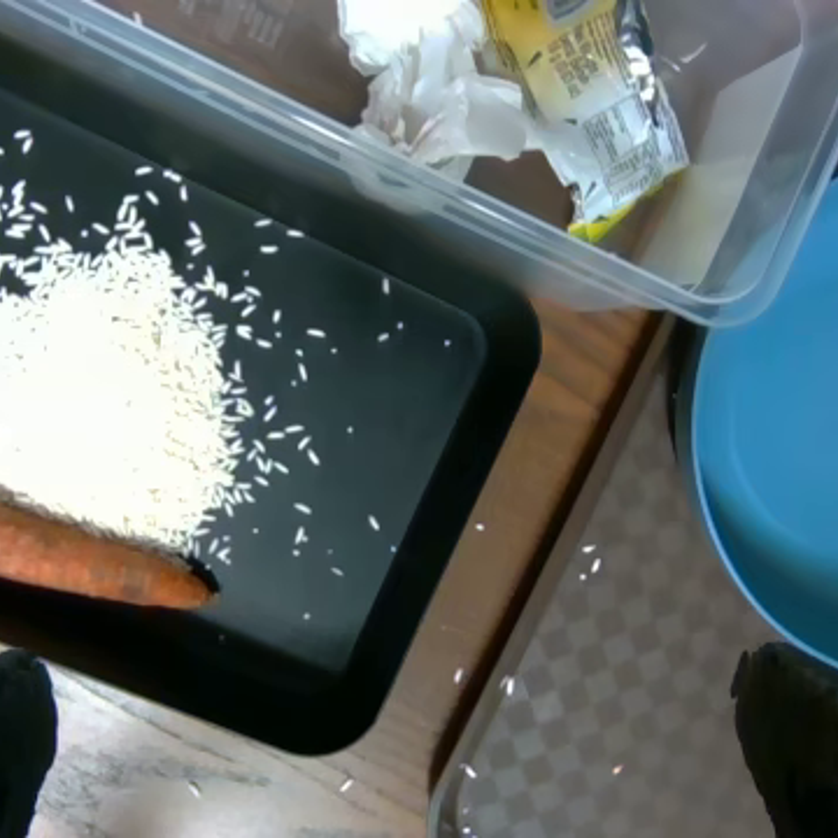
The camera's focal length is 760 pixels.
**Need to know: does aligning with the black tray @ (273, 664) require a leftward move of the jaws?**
yes

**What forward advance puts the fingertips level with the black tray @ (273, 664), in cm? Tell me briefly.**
The black tray @ (273, 664): 15.9 cm.

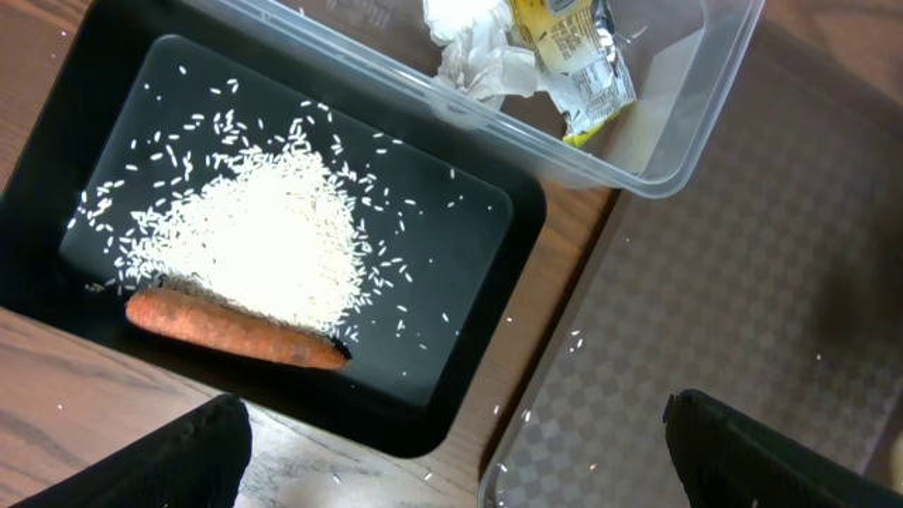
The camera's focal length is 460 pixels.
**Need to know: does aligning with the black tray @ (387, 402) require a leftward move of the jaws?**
yes

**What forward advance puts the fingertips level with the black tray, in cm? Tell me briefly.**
The black tray: 15.9 cm.

